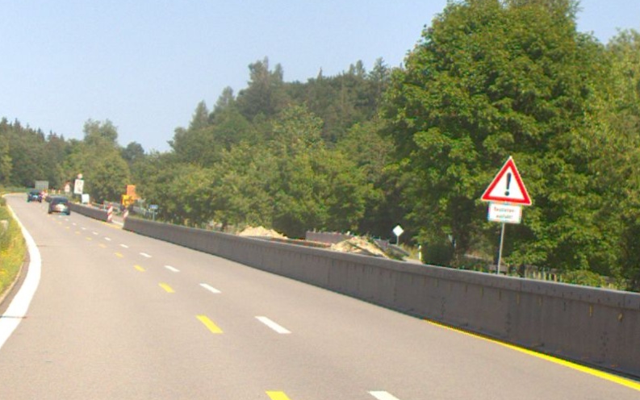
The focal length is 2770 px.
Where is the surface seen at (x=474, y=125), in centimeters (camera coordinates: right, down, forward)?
(440, -210, 7901)

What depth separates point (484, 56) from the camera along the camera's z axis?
79.2 m

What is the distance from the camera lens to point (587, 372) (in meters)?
26.6

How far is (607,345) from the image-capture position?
29405 millimetres

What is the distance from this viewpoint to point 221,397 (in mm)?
23038

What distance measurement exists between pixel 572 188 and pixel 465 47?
5227mm

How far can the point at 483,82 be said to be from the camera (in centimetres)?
7840

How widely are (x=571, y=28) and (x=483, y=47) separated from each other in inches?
100

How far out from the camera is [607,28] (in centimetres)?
7953

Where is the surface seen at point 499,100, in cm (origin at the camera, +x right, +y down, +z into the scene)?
(506, -279, 7815)

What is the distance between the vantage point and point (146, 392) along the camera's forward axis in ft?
77.0

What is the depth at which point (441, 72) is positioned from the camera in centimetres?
7993

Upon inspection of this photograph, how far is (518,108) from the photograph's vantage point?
77558 millimetres

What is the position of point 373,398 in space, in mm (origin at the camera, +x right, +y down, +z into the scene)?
(439, 1629, 22853)
